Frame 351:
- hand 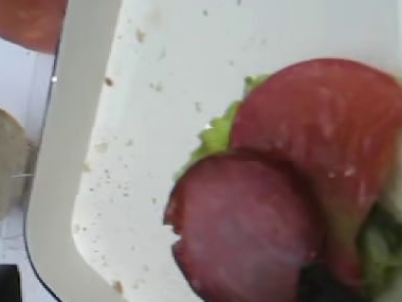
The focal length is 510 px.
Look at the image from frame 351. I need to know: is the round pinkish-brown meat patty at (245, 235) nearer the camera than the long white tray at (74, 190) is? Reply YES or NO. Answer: YES
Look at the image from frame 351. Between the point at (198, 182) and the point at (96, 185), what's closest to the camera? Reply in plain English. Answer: That would be the point at (198, 182).
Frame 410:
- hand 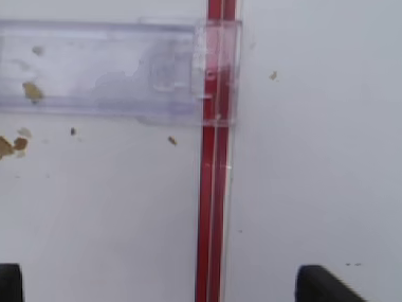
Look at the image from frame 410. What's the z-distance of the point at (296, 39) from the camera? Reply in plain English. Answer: Somewhere near 18.8 centimetres.
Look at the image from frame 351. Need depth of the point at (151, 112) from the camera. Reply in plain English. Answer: The camera is 23.4 centimetres from the point at (151, 112).
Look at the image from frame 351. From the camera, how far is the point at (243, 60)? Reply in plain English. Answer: Its depth is about 20.1 centimetres.
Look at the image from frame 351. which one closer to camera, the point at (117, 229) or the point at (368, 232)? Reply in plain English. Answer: The point at (368, 232) is closer to the camera.
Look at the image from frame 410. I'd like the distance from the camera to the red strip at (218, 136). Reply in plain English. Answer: The red strip at (218, 136) sits about 19.7 centimetres away.
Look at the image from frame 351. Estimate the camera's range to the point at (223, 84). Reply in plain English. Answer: Looks like 20.8 centimetres.
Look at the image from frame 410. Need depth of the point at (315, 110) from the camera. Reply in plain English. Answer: I'd estimate 19.5 centimetres.
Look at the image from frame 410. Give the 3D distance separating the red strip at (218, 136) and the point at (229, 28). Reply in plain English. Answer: That's roughly 3.9 centimetres.
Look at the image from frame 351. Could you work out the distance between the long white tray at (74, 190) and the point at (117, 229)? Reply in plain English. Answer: Approximately 3.5 centimetres.
